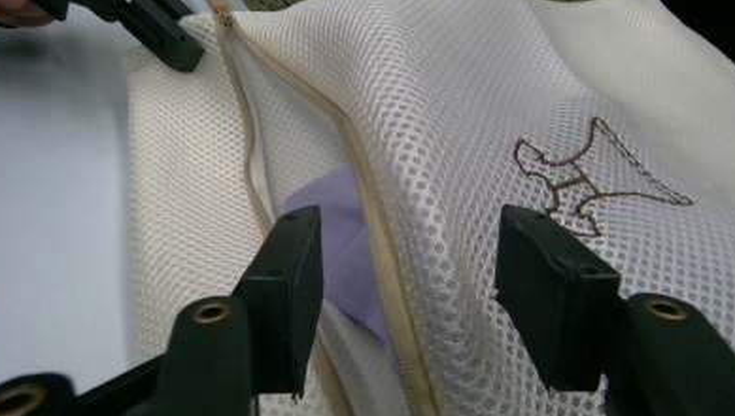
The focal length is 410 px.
Roughly how far is pixel <14, 348> from pixel <150, 148> in the actual scene? Reply in plain English.
The actual distance between pixel <14, 348> and pixel <150, 148> is close to 10.7 centimetres.
How distant is pixel <27, 10> from pixel <225, 178>? Reply in plain English.
Going straight from pixel <225, 178> to pixel <27, 10> covers 13.8 centimetres.
Given 8 centimetres, is pixel <14, 348> nearer the camera than that?
No.
